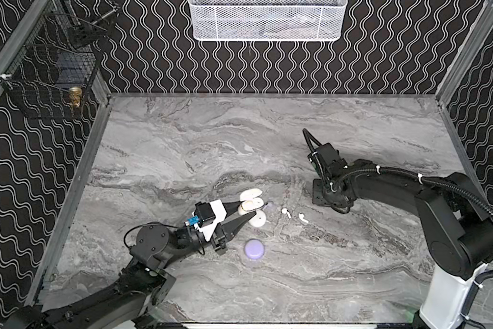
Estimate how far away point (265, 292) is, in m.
0.83
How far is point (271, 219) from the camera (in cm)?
94.6
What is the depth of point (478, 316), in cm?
80.3
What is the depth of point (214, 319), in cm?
79.8
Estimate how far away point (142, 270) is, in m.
0.66
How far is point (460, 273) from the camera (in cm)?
50.4
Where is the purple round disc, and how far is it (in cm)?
(254, 248), 88.5 cm
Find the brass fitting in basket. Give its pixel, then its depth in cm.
(74, 92), 82.6 cm
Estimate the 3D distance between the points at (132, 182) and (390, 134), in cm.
80.2
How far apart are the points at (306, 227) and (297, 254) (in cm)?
7.8
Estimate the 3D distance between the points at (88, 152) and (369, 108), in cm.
93.1
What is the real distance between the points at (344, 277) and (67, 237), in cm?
70.7
